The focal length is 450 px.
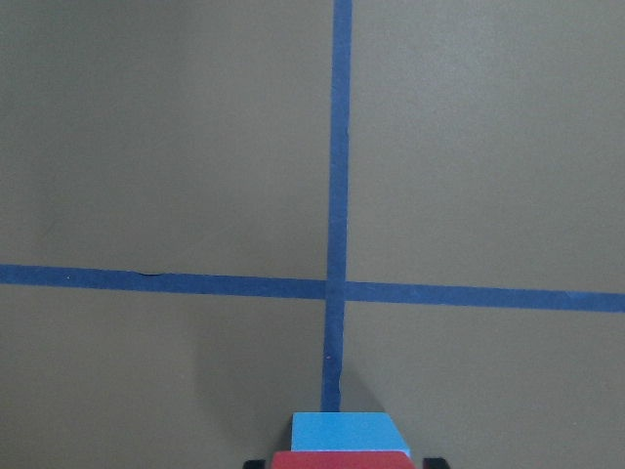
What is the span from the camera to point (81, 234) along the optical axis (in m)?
0.234

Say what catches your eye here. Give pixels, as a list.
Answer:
- blue block [347, 432]
- red block [340, 459]

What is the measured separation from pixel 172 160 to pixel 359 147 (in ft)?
0.324

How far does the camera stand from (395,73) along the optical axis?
243 millimetres

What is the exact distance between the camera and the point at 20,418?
22.7cm

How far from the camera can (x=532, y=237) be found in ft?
0.784

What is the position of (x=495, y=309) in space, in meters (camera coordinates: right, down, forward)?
(0.095, 0.038, 0.236)

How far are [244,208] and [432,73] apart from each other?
0.124 meters

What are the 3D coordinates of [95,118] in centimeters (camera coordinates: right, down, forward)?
(-11.4, -6.2, 23.8)

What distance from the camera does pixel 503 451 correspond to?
9.11 inches

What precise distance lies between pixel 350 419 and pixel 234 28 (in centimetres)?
21.1

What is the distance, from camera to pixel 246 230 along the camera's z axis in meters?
0.236

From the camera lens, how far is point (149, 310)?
232 millimetres

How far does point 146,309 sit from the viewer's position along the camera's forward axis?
0.762ft

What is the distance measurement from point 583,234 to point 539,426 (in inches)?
4.05
